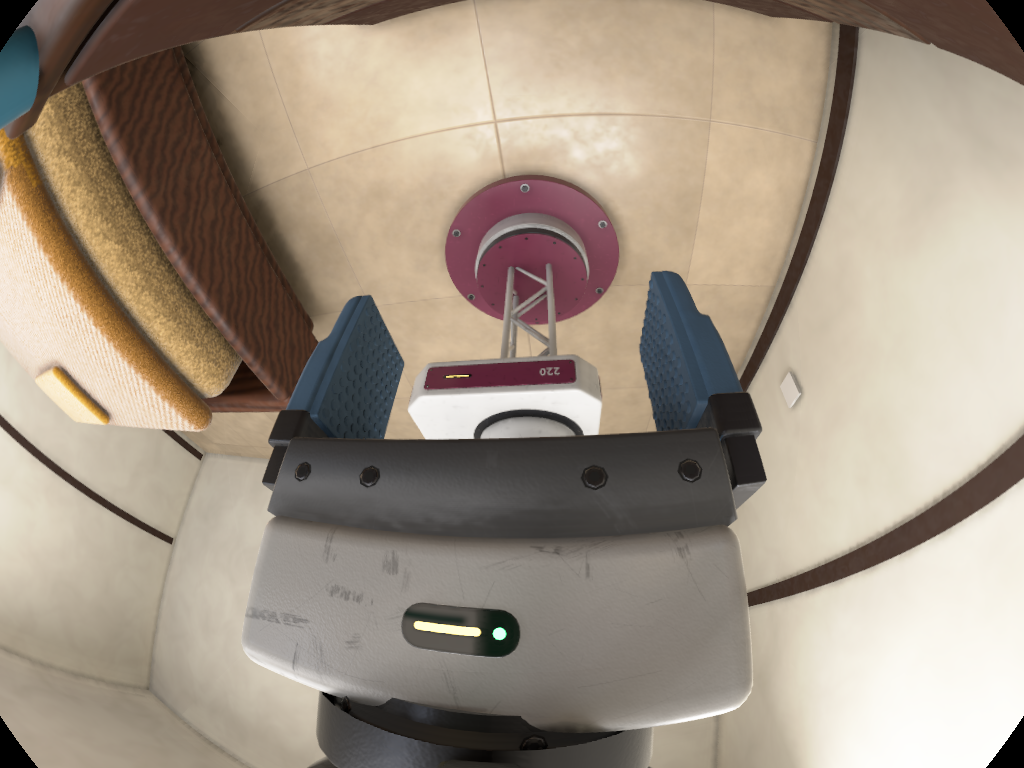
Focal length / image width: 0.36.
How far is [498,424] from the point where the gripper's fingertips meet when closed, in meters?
0.52

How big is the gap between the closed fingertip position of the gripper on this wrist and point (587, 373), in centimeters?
50.4

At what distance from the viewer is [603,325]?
1386mm

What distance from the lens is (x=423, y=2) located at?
0.44 metres

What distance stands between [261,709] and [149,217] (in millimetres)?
2895

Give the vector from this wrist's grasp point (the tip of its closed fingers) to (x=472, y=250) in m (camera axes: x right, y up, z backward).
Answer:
(-0.124, 0.397, -0.971)

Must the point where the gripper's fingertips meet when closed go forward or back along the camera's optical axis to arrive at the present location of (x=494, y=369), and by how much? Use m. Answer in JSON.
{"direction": "forward", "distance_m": 0.496}

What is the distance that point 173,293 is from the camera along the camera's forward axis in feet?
2.10

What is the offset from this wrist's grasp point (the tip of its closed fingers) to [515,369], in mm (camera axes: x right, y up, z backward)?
(6, 2, -490)

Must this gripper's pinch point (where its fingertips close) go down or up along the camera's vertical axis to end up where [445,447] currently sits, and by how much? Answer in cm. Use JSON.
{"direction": "down", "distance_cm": 3.5}

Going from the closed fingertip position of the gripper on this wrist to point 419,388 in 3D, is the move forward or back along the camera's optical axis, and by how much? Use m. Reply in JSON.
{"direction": "forward", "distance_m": 0.505}

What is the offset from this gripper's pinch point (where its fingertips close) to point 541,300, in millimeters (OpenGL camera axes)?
(91, 234, -978)

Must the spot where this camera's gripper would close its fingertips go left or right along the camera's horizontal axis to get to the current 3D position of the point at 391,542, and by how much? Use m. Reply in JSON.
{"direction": "left", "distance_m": 0.021}

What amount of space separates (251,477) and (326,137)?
2922mm

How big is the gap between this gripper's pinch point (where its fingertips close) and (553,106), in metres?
0.96

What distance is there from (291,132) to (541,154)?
76.1 cm

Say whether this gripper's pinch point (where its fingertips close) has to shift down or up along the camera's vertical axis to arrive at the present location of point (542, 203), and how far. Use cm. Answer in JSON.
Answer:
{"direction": "up", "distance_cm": 49.3}

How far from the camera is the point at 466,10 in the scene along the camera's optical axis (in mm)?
556

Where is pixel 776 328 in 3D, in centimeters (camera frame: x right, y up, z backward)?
(102.5, 21.5, -115.9)

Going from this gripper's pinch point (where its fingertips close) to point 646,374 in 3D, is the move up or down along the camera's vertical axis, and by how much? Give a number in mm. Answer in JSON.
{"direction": "down", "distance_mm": 19}
